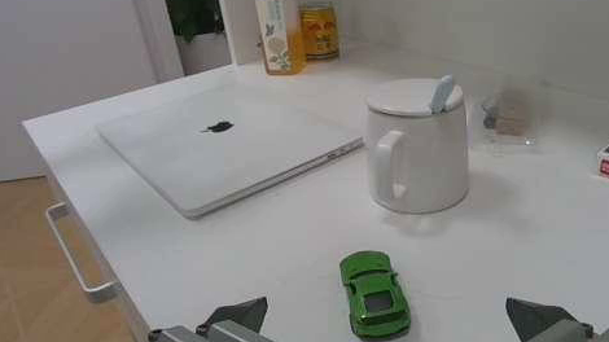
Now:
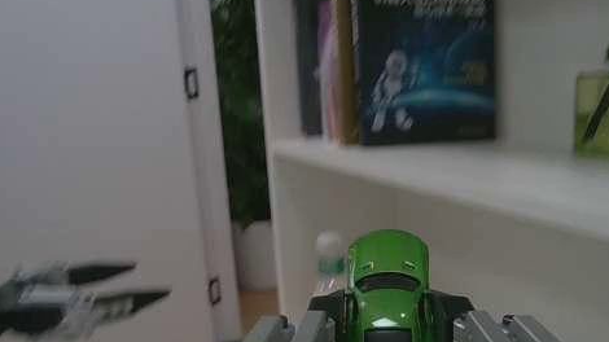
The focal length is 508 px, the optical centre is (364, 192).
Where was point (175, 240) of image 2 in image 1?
[118, 50]
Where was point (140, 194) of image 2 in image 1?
[69, 1]
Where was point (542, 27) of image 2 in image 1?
out of view
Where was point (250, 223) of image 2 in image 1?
[195, 34]
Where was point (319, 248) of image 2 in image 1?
out of view
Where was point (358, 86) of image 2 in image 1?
out of view
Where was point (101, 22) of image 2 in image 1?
out of view
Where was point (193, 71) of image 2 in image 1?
out of view
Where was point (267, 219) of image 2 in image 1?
[213, 28]
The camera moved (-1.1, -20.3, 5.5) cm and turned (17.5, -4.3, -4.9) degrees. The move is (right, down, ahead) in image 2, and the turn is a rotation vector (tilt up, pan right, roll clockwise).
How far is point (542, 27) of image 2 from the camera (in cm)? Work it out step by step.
In image 1: out of view, so can't triangulate
Estimated depth ~ 60.5 cm
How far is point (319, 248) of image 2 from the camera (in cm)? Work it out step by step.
In image 1: out of view, so can't triangulate
Estimated depth ~ 73.3 cm
